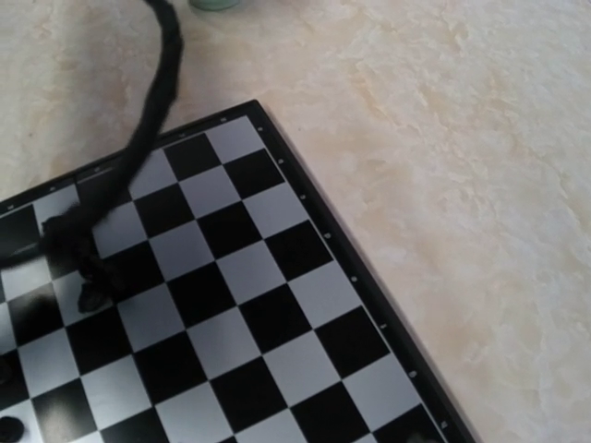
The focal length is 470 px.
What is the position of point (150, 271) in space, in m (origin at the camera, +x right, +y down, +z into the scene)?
(-0.083, 0.030, 0.271)

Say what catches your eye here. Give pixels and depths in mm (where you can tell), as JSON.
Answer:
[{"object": "board", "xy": [231, 305], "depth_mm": 263}, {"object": "black cable", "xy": [157, 92]}]

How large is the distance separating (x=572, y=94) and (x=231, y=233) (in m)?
0.330

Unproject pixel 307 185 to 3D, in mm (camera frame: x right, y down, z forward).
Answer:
(11, -23, 304)

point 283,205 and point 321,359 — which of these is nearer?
point 321,359

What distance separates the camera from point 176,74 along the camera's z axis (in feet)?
1.236

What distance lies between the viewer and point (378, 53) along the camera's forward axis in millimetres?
395

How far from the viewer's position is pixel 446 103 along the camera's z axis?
0.368 metres

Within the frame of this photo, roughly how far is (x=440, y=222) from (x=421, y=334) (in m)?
0.081

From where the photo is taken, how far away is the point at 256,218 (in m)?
0.291

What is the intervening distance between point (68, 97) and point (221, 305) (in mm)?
233

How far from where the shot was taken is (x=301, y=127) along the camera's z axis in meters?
0.350

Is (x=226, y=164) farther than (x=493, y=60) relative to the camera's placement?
No

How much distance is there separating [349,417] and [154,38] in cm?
35.1

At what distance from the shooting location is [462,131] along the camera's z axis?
35.4 centimetres

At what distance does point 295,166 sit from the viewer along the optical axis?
31.2 centimetres

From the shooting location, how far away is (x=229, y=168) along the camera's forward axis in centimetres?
31.0

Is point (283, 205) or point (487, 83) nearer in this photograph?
point (283, 205)
